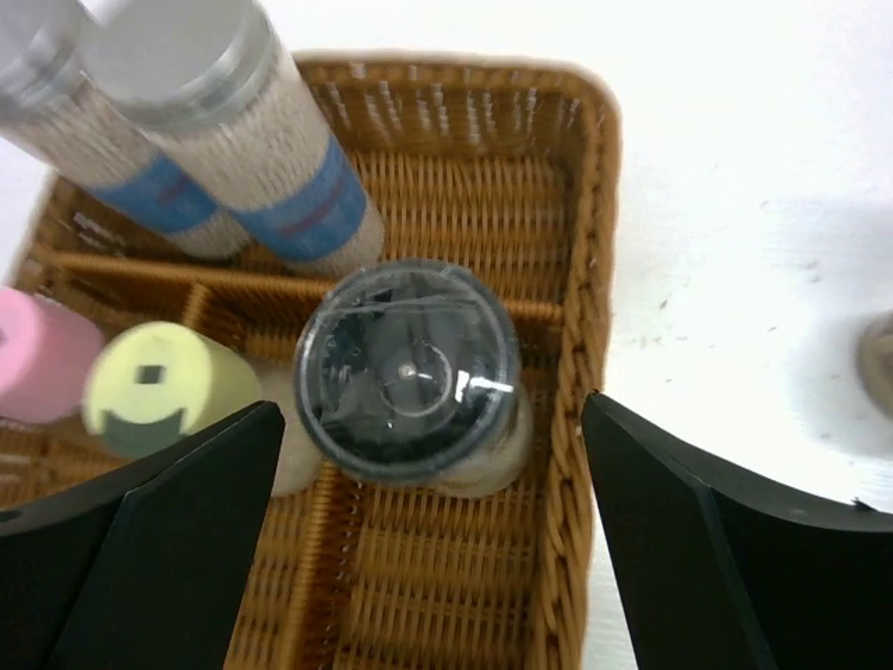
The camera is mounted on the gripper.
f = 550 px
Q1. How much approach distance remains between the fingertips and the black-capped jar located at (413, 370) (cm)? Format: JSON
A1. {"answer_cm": 0.7}

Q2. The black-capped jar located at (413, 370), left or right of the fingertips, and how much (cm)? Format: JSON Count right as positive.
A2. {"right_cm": -0.4}

